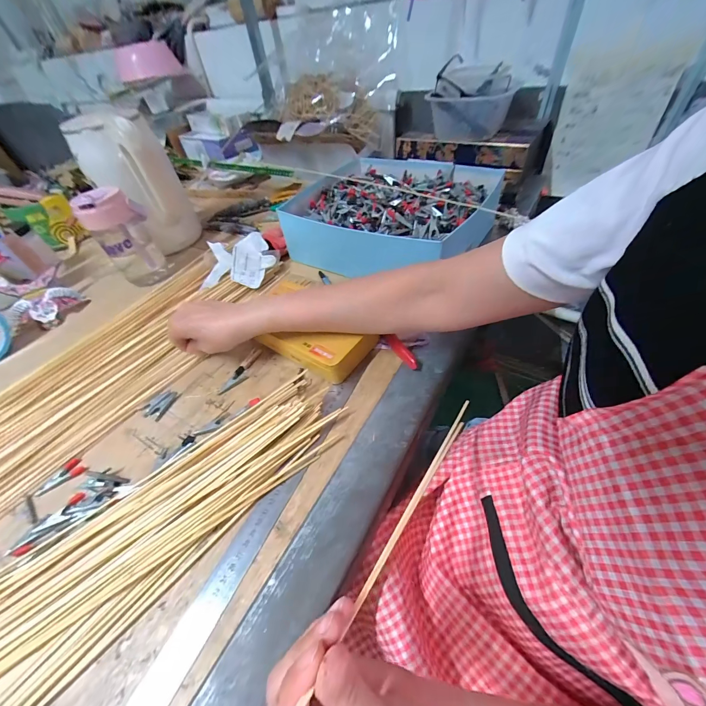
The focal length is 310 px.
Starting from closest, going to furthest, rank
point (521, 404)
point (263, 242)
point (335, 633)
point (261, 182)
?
1. point (335, 633)
2. point (521, 404)
3. point (263, 242)
4. point (261, 182)

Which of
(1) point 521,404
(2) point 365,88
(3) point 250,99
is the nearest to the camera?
(1) point 521,404

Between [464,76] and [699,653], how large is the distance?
37.08 inches

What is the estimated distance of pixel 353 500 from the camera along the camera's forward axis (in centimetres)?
30.4

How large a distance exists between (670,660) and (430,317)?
0.282m

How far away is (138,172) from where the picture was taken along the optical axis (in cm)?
55.2

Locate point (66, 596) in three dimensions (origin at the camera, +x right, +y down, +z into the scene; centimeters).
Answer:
(-24.6, 20.9, 27.0)

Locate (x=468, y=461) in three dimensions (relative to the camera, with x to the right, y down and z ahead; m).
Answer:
(0.132, 0.124, 0.359)

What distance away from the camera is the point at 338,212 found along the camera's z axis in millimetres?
536

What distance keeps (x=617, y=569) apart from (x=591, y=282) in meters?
0.196

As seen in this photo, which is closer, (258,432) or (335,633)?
(335,633)

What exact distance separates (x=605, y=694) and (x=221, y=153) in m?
1.341

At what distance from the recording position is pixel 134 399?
1.370 ft

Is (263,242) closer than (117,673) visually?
No

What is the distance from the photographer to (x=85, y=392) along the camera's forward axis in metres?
0.417

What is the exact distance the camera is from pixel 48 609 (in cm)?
26.5

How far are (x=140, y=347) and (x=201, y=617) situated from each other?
355 millimetres

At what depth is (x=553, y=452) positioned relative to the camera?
287 mm

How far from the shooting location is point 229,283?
535 mm

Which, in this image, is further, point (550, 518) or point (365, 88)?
point (365, 88)

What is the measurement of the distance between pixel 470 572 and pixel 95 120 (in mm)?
837

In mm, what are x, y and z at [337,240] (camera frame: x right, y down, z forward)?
(-24, -178, 497)

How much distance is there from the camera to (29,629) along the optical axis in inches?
10.11
